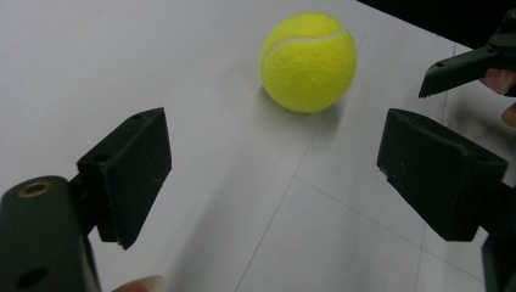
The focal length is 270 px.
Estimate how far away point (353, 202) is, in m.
0.176
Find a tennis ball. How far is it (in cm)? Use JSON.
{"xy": [308, 51], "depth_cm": 15.6}
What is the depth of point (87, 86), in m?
0.185
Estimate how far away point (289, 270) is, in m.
0.147
